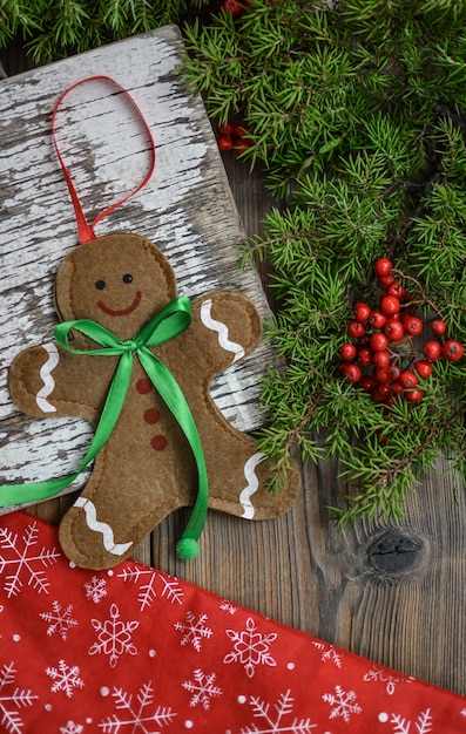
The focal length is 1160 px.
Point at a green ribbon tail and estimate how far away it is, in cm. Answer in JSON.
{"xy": [193, 439], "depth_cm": 47.4}
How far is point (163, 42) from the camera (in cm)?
48.2
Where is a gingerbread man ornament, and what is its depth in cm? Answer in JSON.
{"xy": [146, 419], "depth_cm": 48.2}
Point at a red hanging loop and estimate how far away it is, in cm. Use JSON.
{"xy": [75, 199], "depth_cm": 48.2}
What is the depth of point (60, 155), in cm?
48.3
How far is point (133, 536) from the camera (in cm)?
48.5
